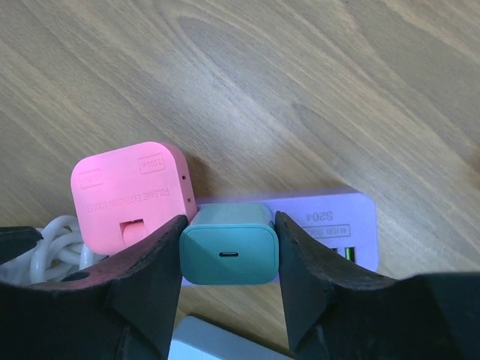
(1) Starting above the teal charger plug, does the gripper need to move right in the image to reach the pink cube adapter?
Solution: no
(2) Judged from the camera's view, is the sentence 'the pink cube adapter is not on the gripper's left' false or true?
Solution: false
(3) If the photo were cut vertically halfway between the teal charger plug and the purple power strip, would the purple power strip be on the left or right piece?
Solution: right
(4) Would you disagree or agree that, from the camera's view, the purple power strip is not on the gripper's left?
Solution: agree
